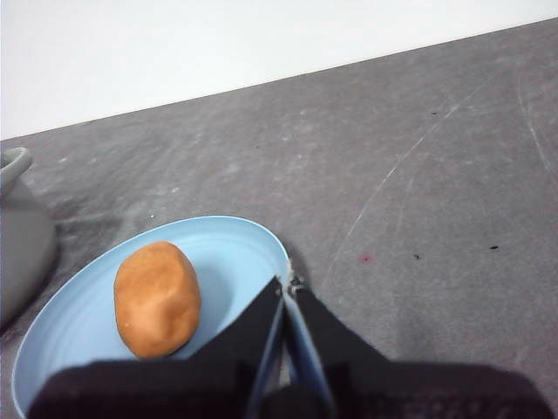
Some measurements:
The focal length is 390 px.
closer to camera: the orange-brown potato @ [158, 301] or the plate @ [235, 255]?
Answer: orange-brown potato
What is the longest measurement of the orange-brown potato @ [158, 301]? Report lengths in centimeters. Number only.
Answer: 7.9
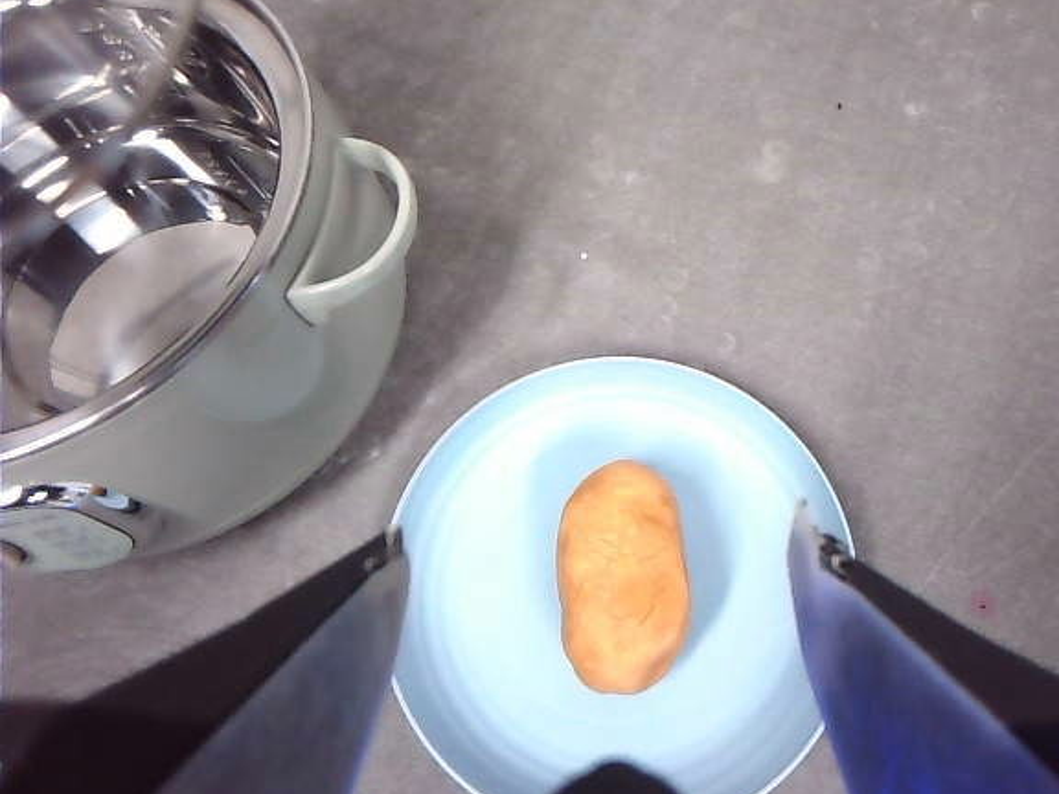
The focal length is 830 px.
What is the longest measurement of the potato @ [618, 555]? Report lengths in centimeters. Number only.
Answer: 8.8
